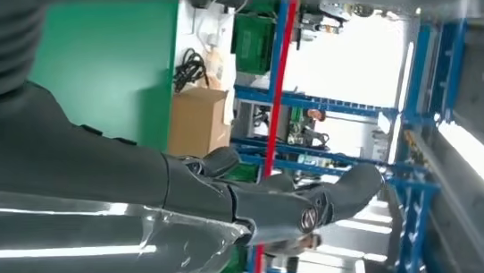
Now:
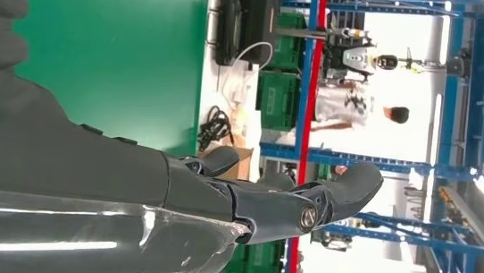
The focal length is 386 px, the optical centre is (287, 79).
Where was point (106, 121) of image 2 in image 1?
[82, 61]
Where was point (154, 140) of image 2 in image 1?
[131, 81]
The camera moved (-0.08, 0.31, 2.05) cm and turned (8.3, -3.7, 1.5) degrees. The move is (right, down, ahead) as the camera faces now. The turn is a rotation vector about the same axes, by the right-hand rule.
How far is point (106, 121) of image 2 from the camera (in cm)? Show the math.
Match in image 1: (82, 61)
Lens distortion: small
With the camera's turn undone = (82, 61) rotated by (-8.3, 3.7, -1.5) degrees = (112, 122)
Shift in x = 112 - 106 = 6 px, too small to triangulate
Depth by eye ≈ 53.4 cm
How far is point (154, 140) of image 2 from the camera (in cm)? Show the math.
Match in image 1: (131, 81)
Lens distortion: small
With the camera's turn undone = (131, 81) rotated by (-8.3, 3.7, -1.5) degrees = (159, 140)
Shift in x = 159 - 154 = 5 px, too small to triangulate
Depth by eye ≈ 66.8 cm
